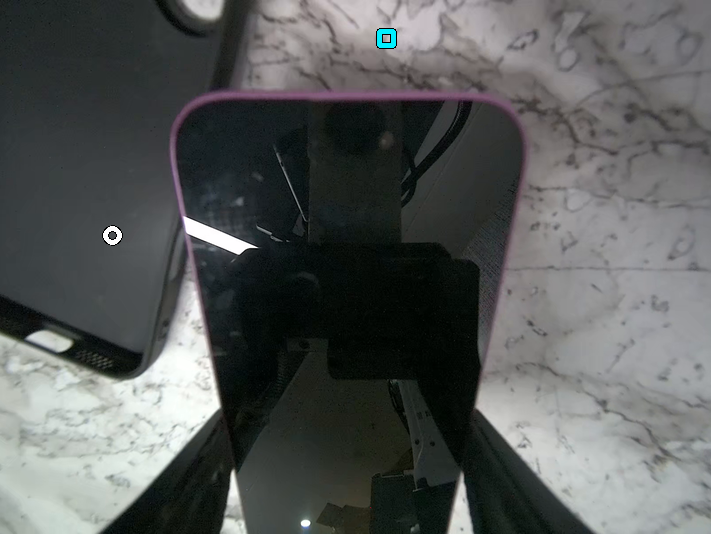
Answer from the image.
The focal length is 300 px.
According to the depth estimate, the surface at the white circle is 95 millimetres from the camera.
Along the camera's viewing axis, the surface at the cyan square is 75 millimetres out.
